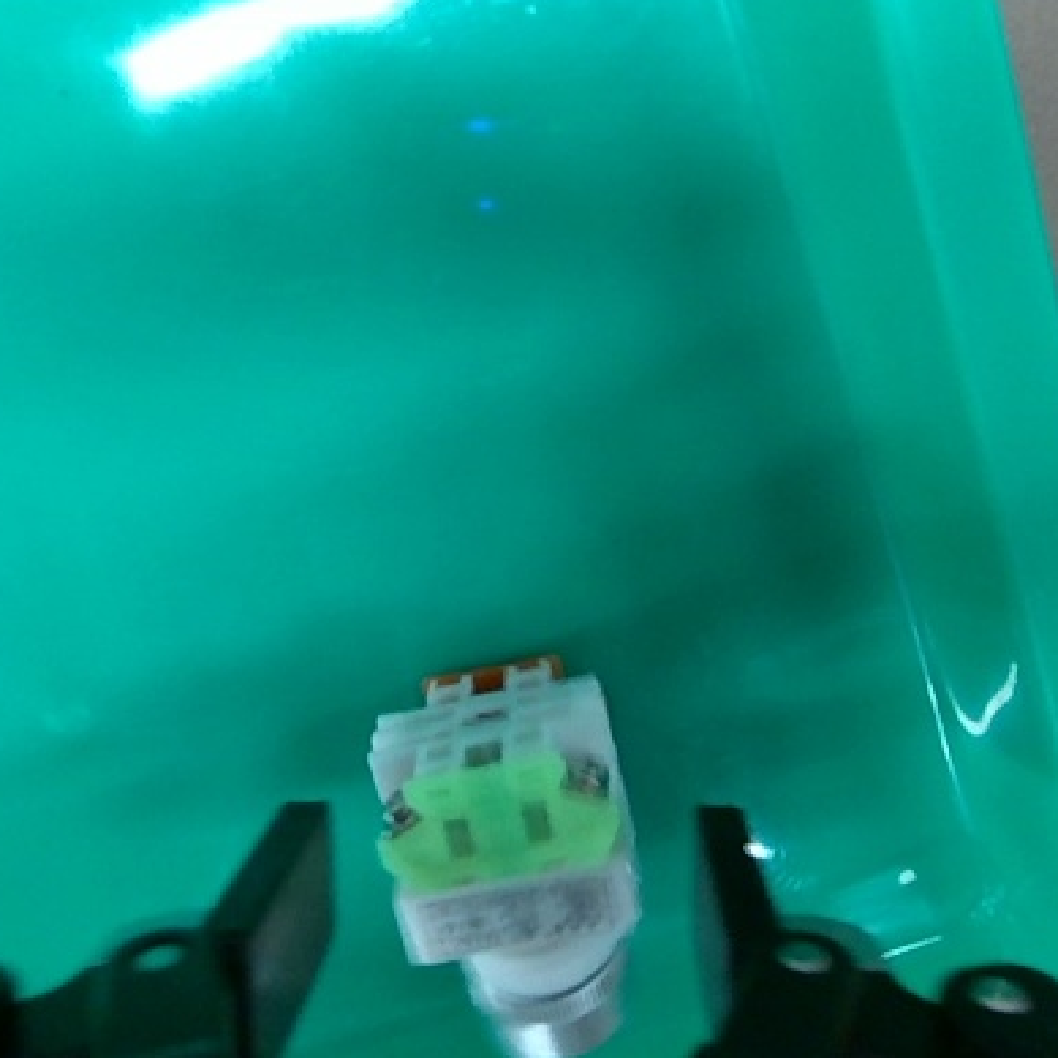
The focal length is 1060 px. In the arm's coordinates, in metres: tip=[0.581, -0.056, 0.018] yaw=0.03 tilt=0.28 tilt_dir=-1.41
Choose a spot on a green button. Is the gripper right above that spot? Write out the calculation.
Green button: at (493, 844)
Spot straight below the gripper: (510, 859)
Offset right in the picture ≈ -0.003 m
Offset up in the picture ≈ 0.008 m
Picture right, in the arm's axes = (cos(yaw), sin(yaw)) = (cos(0.03), sin(0.03)) = (1.000, 0.030)
Picture up, in the arm's axes = (-sin(yaw), cos(yaw)) = (-0.030, 1.000)
Move = offset right × picture right + offset up × picture up = -0.003 × (1.000, 0.030) + 0.008 × (-0.030, 1.000) = (-0.003, 0.008) m
Goal = tip + move = (0.581, -0.056) + (-0.003, 0.008) = (0.578, -0.048) m
Length of the move = √((-0.003)² + 0.008²) = 0.009 m
Lined up (within 0.02 m)? 0.009 < 0.02, so yes
